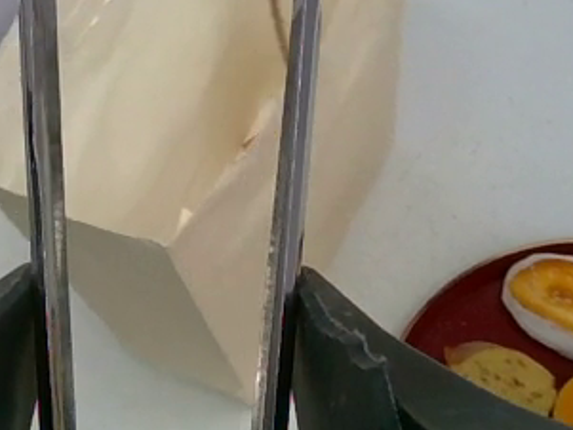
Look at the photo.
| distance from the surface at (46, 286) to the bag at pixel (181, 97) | 38.6cm |
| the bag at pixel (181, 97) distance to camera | 51.6cm |
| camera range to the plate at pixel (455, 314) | 57.0cm |
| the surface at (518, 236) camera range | 60.0cm |
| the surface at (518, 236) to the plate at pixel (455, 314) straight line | 8.4cm |
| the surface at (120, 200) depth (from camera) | 48.9cm |
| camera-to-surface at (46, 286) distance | 14.2cm |
